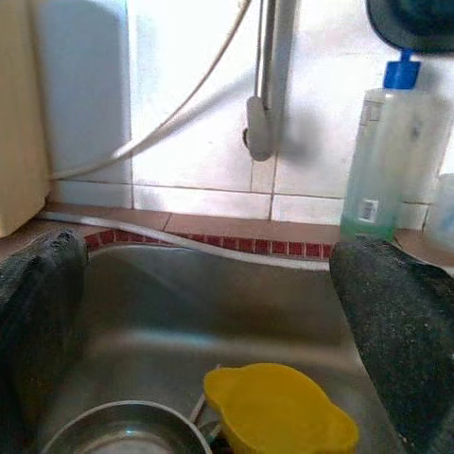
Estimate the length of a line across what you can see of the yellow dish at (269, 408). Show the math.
Physical size ≈ 13.7 cm
Edge pixels: (200, 408), (341, 408)
Apparent size = 341 - 200 = 141 px
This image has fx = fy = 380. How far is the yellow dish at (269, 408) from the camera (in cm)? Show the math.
Depth = focal length · physical size / apparent size = 380 · 13.7 / 141 = 36.9 cm
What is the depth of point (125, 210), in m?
0.52
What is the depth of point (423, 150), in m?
0.41
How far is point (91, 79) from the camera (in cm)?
47.5
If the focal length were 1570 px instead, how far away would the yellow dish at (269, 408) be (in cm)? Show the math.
Depth = focal length · physical size / apparent size = 1570 · 13.7 / 141 = 152.5 cm
